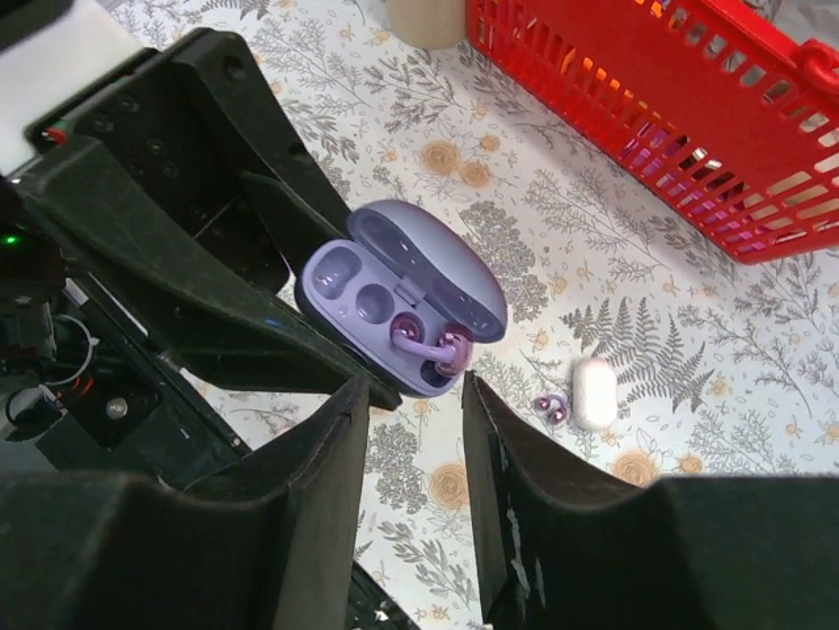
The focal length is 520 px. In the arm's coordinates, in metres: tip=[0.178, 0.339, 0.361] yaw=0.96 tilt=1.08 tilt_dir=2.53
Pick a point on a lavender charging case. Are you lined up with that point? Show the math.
Lavender charging case: at (403, 263)
Where the gripper would land, going straight down: (415, 391)
Gap right in the image: about -0.004 m
Gap up in the image: about 0.041 m
Image right, in the arm's axes = (cos(yaw), sin(yaw)) = (cos(0.96), sin(0.96)) = (0.574, 0.819)
Image up, in the arm's axes = (-sin(yaw), cos(yaw)) = (-0.819, 0.574)
Move = gap right * image right + gap up * image up = -0.004 * (0.574, 0.819) + 0.041 * (-0.819, 0.574) = (-0.036, 0.020) m
Goal = tip + move = (0.178, 0.339) + (-0.036, 0.020) = (0.142, 0.359) m
Length of the move = sqrt((-0.036)^2 + 0.020^2) = 0.041 m
Lined up (within 0.02 m)? 0.041 >= 0.02, so no
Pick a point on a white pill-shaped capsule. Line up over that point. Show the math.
White pill-shaped capsule: at (595, 379)
Where the gripper would land, going straight down: (415, 391)
Gap right in the image: about 0.163 m
Gap up in the image: about 0.032 m
Image right, in the arm's axes = (cos(yaw), sin(yaw)) = (cos(0.96), sin(0.96)) = (0.574, 0.819)
Image up, in the arm's axes = (-sin(yaw), cos(yaw)) = (-0.819, 0.574)
Move = gap right * image right + gap up * image up = 0.163 * (0.574, 0.819) + 0.032 * (-0.819, 0.574) = (0.067, 0.152) m
Goal = tip + move = (0.178, 0.339) + (0.067, 0.152) = (0.245, 0.491) m
Length of the move = sqrt(0.067^2 + 0.152^2) = 0.166 m
Lined up to begin with (within 0.02 m)? 0.166 >= 0.02, so no
